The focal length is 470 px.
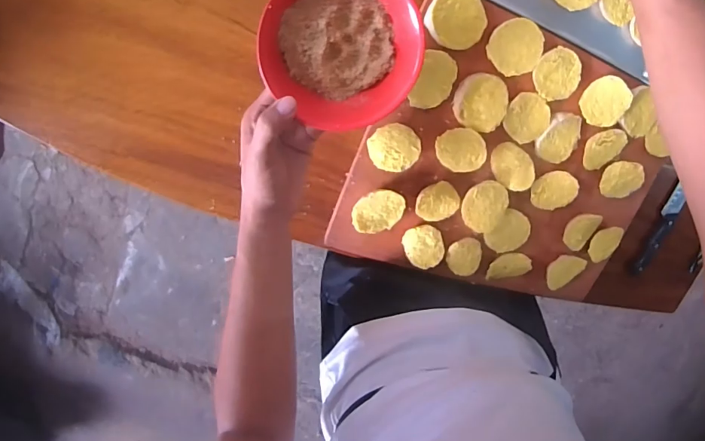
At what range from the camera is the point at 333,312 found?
60.5 centimetres

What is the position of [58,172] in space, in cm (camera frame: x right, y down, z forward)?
(-103.6, -9.8, 136.8)

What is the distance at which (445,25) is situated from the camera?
1.477 feet

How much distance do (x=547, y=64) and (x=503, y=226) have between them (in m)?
0.213

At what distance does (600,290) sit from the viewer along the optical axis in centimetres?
70.5

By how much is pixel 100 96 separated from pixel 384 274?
421 millimetres

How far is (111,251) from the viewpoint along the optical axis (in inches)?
59.50

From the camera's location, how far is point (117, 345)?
172.2 centimetres

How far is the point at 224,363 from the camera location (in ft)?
1.369

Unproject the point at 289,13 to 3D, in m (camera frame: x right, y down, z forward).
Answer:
(-0.061, -0.173, 0.371)

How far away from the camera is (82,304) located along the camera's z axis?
161.5 centimetres

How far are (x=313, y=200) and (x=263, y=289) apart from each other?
0.593 feet

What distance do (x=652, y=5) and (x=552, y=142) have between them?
11.14 inches

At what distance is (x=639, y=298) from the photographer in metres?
0.736

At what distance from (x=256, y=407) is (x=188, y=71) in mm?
349

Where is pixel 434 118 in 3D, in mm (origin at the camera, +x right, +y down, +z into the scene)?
(92, -115, 511)

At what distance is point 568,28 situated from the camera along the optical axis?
489 mm
